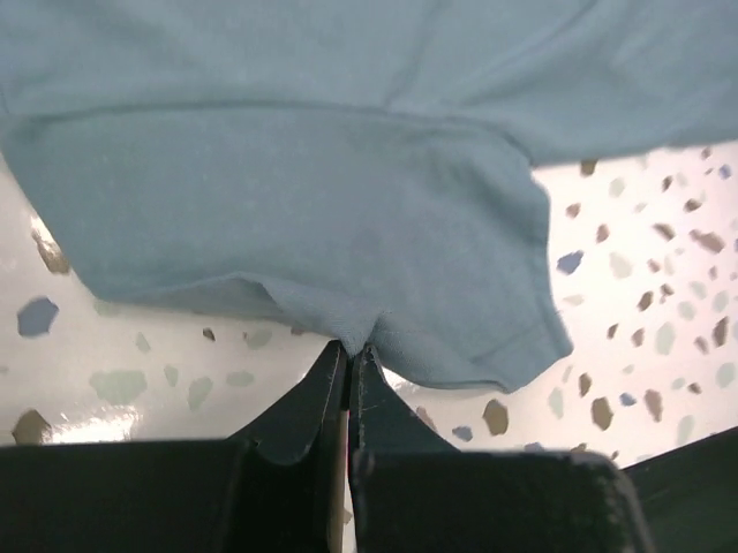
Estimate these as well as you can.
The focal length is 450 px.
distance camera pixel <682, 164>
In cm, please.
28.8 cm
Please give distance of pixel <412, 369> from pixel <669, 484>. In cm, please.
18.5 cm
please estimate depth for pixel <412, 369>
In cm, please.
21.1 cm
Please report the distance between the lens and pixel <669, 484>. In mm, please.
265 mm
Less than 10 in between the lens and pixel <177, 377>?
yes
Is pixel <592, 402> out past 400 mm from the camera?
no
